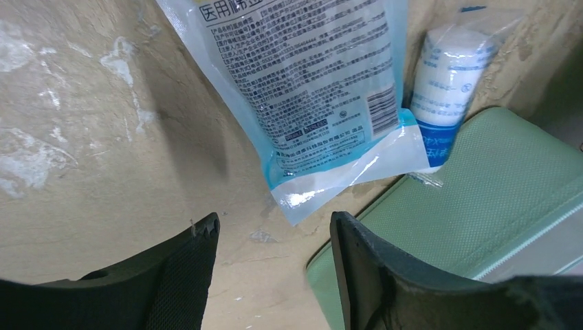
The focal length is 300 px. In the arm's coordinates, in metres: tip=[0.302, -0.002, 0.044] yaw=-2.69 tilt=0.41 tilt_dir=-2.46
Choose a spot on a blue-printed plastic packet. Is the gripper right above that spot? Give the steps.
Blue-printed plastic packet: pixel (300, 58)
Spot straight below the gripper: (265, 186)
Error right in the image ≈ 0.018 m
Error up in the image ≈ 0.070 m
Image right, in the arm's axes = (cos(yaw), sin(yaw)) = (cos(-2.69), sin(-2.69)) = (-0.900, -0.436)
Image up, in the arm's axes = (-sin(yaw), cos(yaw)) = (0.436, -0.900)
Move = error right * image right + error up * image up = 0.018 * (-0.900, -0.436) + 0.070 * (0.436, -0.900) = (0.014, -0.071) m
Target = tip + move = (0.302, -0.002) + (0.014, -0.071) = (0.316, -0.073) m
Length of the move = sqrt(0.014^2 + (-0.071)^2) = 0.072 m
Lined up (within 0.02 m)? 0.072 >= 0.02, so no
